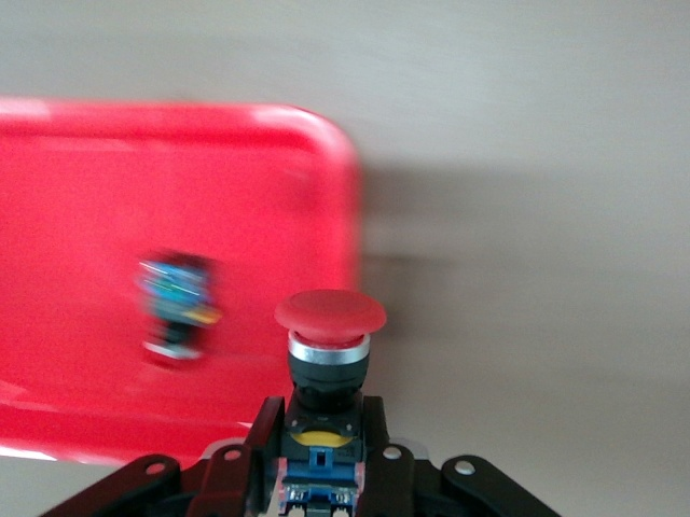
Prompt: What is the depth value of the red-capped button at 328,357? (in metres)
Response: 0.132 meters

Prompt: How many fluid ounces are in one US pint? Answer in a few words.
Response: 16 fluid ounces

Prompt: Need to know the nearer one: the spot at pixel 671,274 or the spot at pixel 194,472.
Response: the spot at pixel 194,472

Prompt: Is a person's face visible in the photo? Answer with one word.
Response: No

Prompt: What's the distance to the spot at pixel 513,288 from the camera position? (in metres)
Response: 0.276 meters

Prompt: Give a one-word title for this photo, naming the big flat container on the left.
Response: Tray

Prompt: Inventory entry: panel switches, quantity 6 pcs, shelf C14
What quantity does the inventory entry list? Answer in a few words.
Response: 6 pcs

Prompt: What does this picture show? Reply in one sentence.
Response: A black gripper holds a push button with a red mushroom-shaped cap, near a red tray with a small blurry part on it, over a pale grey surface.

